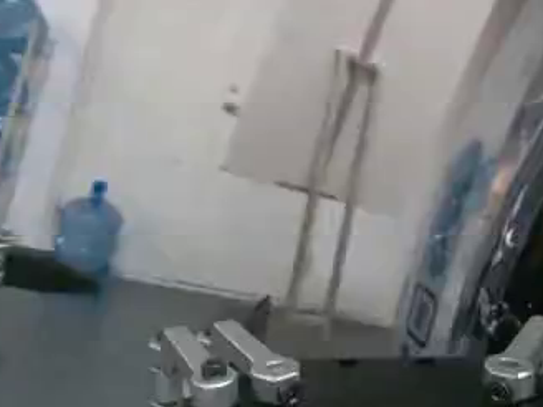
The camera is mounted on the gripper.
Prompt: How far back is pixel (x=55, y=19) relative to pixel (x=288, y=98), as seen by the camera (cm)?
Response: 70 cm

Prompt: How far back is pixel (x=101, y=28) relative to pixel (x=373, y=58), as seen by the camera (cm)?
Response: 73 cm

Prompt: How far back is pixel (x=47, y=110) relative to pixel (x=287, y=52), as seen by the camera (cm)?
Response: 77 cm

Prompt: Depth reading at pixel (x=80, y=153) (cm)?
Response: 220 cm

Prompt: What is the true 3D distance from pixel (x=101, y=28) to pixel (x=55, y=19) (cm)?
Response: 16 cm

